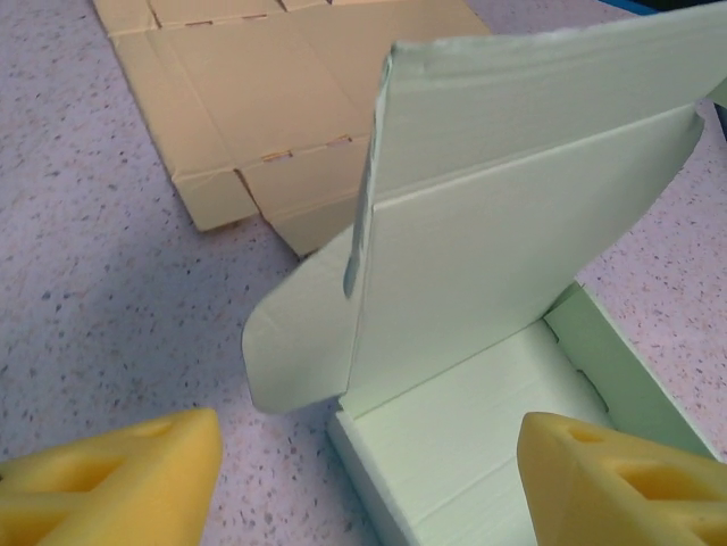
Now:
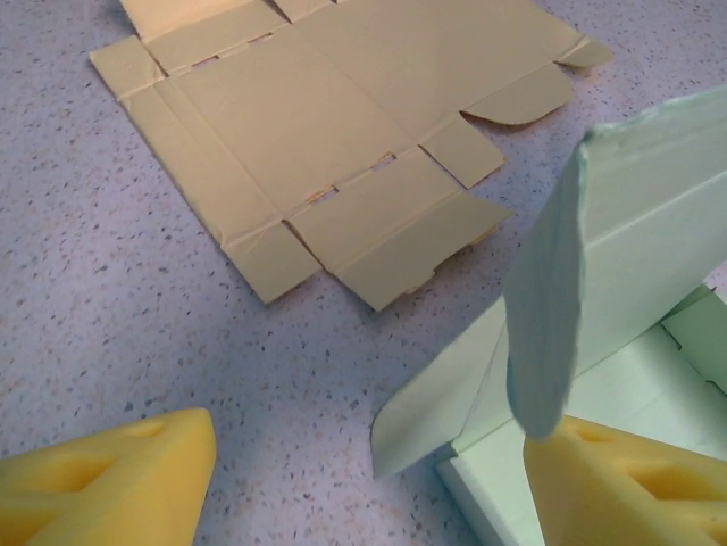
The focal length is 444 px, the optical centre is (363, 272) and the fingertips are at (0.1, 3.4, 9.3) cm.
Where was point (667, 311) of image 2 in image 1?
[547, 305]
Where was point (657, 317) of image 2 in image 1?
[538, 310]
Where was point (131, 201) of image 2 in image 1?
[97, 123]
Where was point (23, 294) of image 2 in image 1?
out of view
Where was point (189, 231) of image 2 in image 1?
[146, 160]
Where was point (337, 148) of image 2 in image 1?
[301, 122]
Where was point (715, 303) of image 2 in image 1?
[583, 297]
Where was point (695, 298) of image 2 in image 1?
[568, 294]
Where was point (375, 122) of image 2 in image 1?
[340, 108]
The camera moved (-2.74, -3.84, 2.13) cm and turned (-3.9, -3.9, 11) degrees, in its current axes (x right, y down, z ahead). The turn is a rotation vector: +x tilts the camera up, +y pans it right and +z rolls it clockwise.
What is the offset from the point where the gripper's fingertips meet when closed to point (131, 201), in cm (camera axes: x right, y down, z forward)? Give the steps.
In image 1: (97, 123)
Lens distortion: small
Corrected for the turn = (97, 123) rotated by (3.9, 3.9, -11) degrees = (106, 146)
Disparity in y = 146 - 201 = -55 px
Pixels from centre = 146 - 272 = -126 px
Depth = (focal length * move down - pixels from centre * move ahead) / disparity = (444 * (-3.84) - (-126) * 2.13) / (-55) = (-1704.96 - (-268.38)) / (-55) = -1436.58 / (-55) = 26.1 cm
Right of the camera = (x - centre x) * depth / focal length = (131 - 363) * 26.1 / 444 = -13.6 cm
Down from the camera = (y - centre y) * depth / focal length = (201 - 272) * 26.1 / 444 = -4.2 cm
Offset = (right, down, depth) - fingertips = (-13.6, -4.2, 26.1) - (0.1, 3.4, 9.3) = (-13.7, -7.6, 16.8) cm
Between the fingers? no
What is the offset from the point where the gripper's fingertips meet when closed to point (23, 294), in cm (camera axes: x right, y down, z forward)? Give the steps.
In image 1: out of view, so can't triangulate
Depth ~ 22.8 cm
Right of the camera ~ -17.7 cm
Down from the camera ~ 1.1 cm
Offset = (right, down, depth) - fingertips = (-17.7, 1.1, 22.8) - (0.1, 3.4, 9.3) = (-17.8, -2.3, 13.5) cm
Between the fingers? no
